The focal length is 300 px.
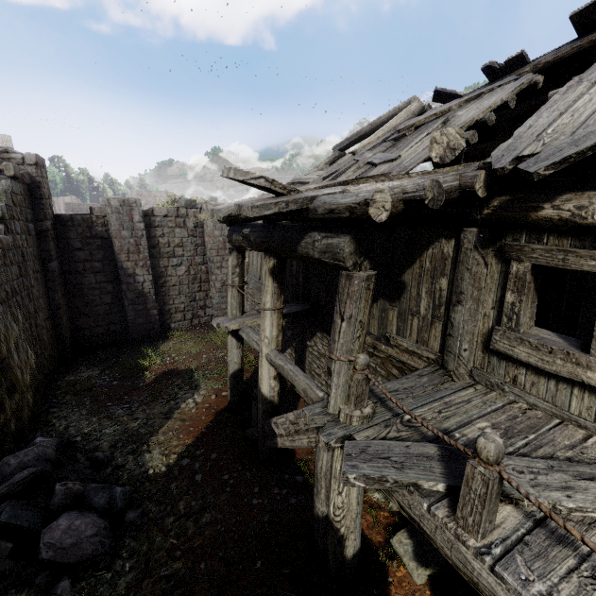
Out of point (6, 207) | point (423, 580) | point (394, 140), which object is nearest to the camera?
point (423, 580)

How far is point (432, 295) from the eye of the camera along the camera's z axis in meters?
5.08

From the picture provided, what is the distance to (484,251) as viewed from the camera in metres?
4.30

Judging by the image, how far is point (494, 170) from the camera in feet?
11.8

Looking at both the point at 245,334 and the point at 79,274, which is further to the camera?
the point at 79,274

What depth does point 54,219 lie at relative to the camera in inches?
458

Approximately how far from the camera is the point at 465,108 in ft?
21.8

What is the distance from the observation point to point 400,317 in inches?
225

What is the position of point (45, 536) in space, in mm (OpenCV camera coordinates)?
(-3745, 3547, 4489)

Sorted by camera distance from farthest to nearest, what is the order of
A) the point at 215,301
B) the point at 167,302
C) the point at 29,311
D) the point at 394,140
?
the point at 215,301 > the point at 167,302 > the point at 29,311 > the point at 394,140

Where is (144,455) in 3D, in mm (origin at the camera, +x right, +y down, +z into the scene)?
(-3437, 3518, 6747)

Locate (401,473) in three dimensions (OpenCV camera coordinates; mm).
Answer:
(972, 1643, 2833)

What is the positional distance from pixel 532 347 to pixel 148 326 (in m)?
14.5

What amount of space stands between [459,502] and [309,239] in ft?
10.4

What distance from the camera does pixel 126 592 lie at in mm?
4148

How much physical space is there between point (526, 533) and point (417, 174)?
3706 mm

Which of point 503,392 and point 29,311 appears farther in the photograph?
point 29,311

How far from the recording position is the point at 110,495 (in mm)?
5466

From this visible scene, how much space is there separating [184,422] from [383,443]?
628 centimetres

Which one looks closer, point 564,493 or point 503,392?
point 564,493

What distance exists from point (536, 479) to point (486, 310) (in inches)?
90.0

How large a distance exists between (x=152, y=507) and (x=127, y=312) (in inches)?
397

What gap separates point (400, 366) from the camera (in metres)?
5.76
